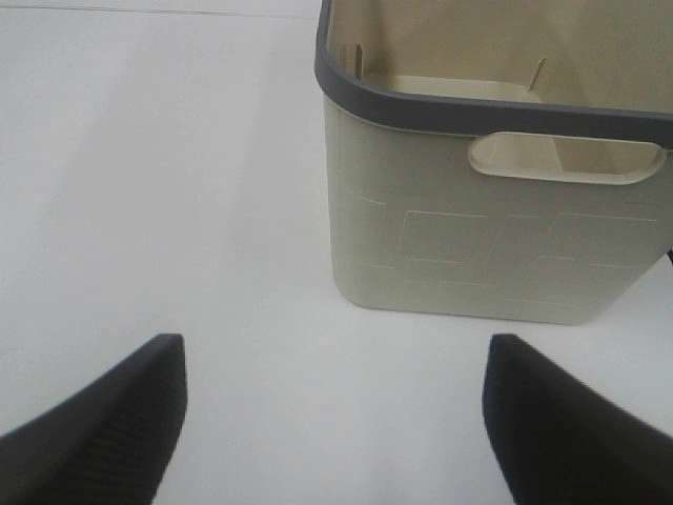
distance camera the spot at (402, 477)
335mm.
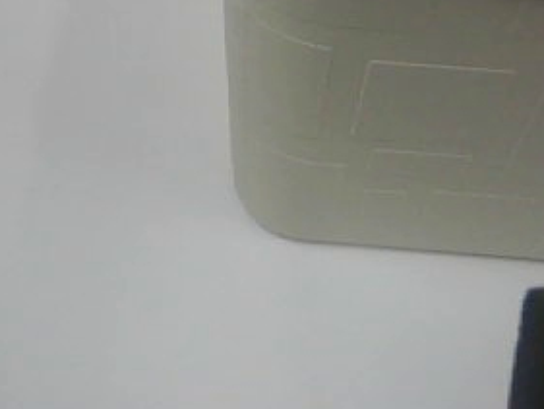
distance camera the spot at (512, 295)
406mm.
